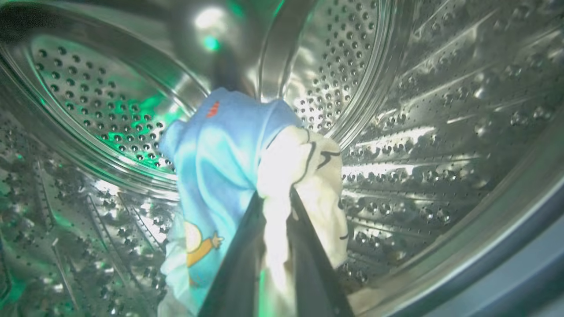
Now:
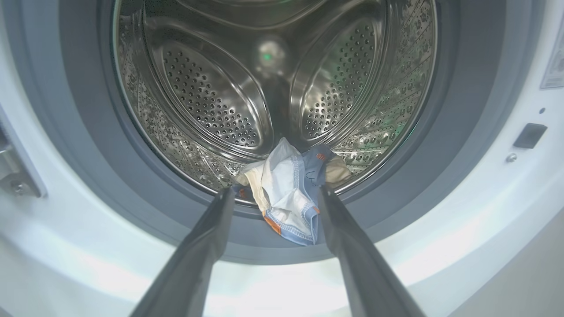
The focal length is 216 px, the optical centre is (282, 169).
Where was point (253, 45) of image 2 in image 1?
[181, 17]
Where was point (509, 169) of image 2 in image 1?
out of view
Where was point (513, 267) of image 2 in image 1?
out of view
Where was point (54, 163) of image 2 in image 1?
out of view
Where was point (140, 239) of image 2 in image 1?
out of view
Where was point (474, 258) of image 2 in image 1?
out of view
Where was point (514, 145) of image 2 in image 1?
out of view
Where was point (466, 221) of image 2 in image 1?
out of view
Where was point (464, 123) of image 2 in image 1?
out of view
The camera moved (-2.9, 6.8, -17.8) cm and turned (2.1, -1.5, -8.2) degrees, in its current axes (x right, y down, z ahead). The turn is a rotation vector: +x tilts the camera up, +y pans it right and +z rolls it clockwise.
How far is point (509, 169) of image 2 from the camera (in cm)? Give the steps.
In image 1: out of view, so can't triangulate
Estimated depth ≈ 18.1 cm
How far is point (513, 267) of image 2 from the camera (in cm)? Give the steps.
In image 1: out of view, so can't triangulate
Estimated depth ≈ 23.1 cm
